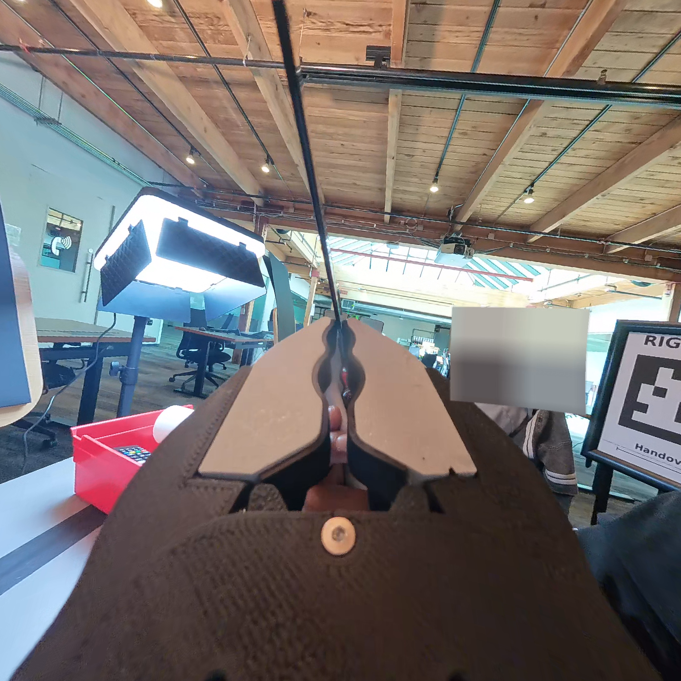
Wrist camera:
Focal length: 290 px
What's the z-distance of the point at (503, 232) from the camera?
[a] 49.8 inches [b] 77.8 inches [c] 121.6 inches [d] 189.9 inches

d

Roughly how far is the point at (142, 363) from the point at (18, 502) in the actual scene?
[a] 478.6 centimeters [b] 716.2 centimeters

a

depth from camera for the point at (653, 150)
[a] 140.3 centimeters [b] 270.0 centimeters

b

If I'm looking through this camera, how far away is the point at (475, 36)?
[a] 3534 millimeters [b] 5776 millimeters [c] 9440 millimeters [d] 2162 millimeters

d

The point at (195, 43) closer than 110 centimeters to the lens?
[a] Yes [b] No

b

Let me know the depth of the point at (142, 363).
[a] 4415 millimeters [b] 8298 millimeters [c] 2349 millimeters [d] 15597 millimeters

a

